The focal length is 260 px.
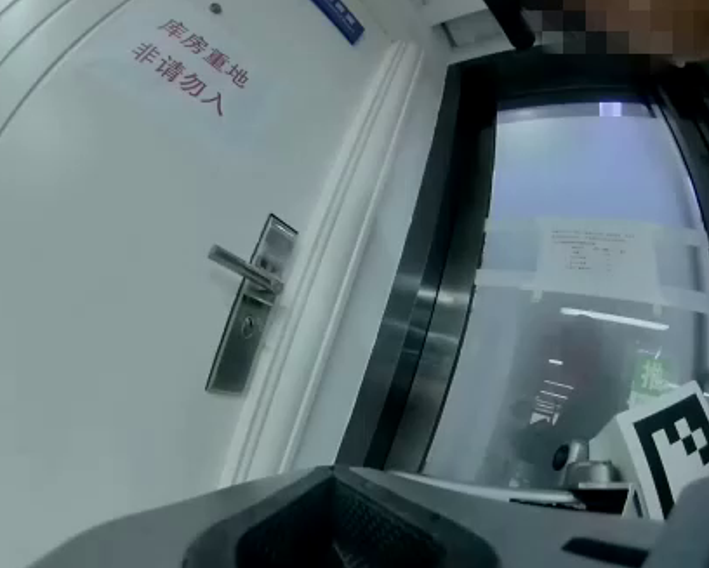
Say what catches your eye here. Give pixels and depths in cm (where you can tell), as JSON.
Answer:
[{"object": "red-lettered sign", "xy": [183, 65]}, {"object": "plate", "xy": [238, 325], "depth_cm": 41.1}, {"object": "steel-edged post", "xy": [416, 318], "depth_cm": 69.1}]

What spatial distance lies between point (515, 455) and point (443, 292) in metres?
0.478

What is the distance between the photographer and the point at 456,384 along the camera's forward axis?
0.633 m

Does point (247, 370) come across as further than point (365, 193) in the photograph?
No

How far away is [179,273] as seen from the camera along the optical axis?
351 mm

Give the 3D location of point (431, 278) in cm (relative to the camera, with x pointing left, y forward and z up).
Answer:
(-22.1, 75.3, 1.9)

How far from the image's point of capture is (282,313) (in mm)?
469

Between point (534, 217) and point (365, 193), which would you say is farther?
point (534, 217)

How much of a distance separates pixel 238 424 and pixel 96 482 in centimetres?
26.2

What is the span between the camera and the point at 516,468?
1.596 ft

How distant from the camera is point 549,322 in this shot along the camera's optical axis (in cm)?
62.2

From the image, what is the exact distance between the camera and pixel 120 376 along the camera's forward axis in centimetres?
27.1

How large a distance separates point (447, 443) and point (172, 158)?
81.8cm

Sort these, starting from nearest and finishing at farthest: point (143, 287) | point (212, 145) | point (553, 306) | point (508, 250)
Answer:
point (143, 287), point (212, 145), point (553, 306), point (508, 250)

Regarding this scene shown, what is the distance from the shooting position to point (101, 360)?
0.254m

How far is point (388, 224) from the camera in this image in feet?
2.353

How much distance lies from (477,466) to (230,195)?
2.593 ft

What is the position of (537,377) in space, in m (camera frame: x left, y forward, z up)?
(-0.469, 0.571, -0.213)
